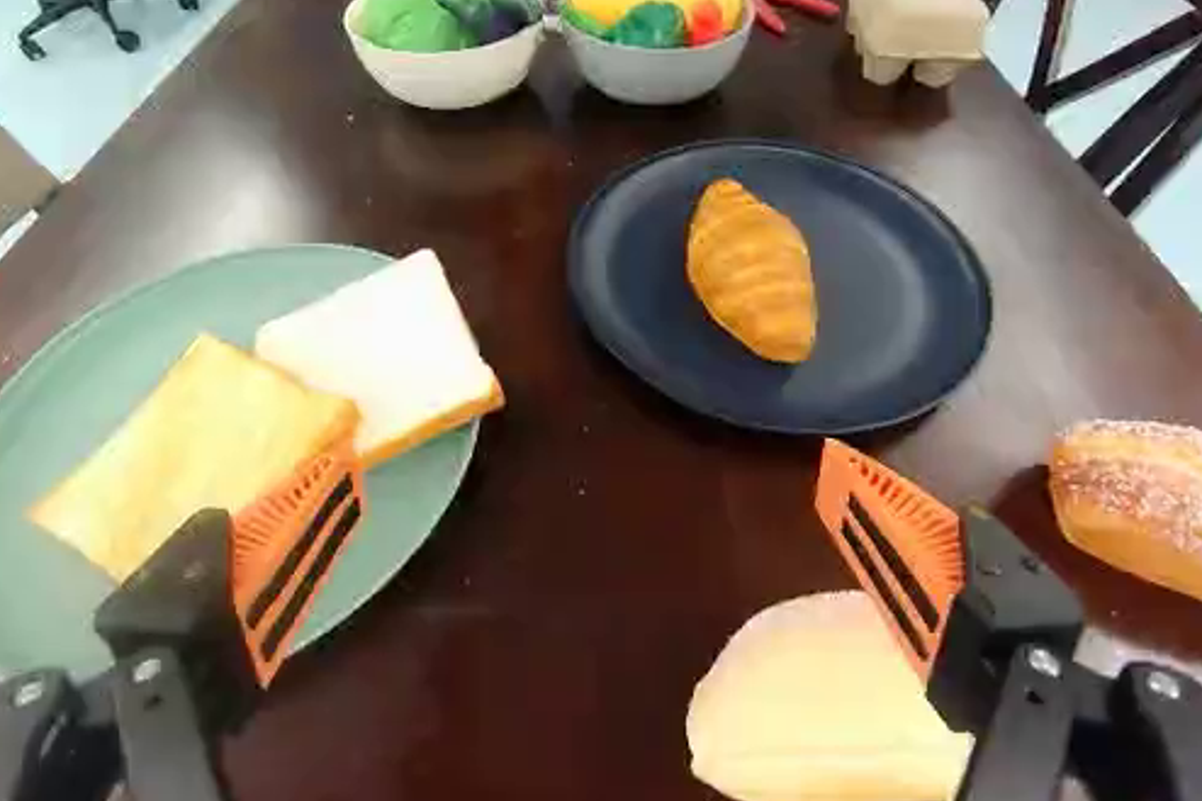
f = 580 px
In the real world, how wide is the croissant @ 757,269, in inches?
Best guess: 3.9in.
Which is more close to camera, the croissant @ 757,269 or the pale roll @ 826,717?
Should be the pale roll.
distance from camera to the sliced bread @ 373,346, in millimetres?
Around 302mm.
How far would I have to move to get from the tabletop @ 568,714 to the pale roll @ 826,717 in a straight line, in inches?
About 4.0in.
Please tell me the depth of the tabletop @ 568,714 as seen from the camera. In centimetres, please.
Roughly 22.6cm.
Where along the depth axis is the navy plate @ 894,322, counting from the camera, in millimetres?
About 348mm.
